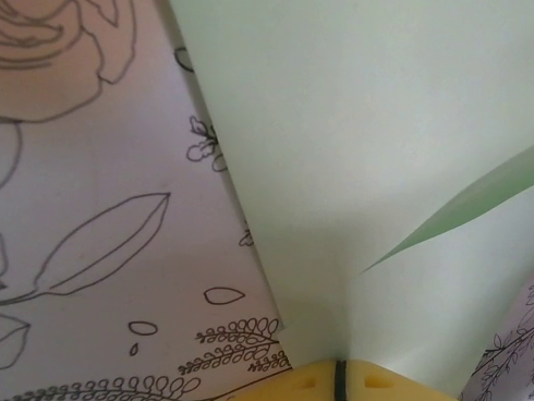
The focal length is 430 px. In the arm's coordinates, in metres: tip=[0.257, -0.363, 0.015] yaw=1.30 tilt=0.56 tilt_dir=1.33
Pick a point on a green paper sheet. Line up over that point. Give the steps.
Green paper sheet: at (368, 87)
Spot straight below the gripper: (335, 376)
Error right in the image ≈ 0.007 m
Error up in the image ≈ 0.061 m
Image right, in the arm's axes = (cos(yaw), sin(yaw)) = (cos(1.30), sin(1.30)) = (0.267, 0.964)
Image up, in the arm's axes = (-sin(yaw), cos(yaw)) = (-0.964, 0.267)
Move = error right × image right + error up × image up = 0.007 × (0.267, 0.964) + 0.061 × (-0.964, 0.267) = (-0.057, 0.023) m
New position = tip + move = (0.257, -0.363) + (-0.057, 0.023) = (0.200, -0.340) m
Distance to move = √((-0.057)² + 0.023²) = 0.061 m
Lined up to begin with (within 0.02 m)? 0.061 ≥ 0.02, so no
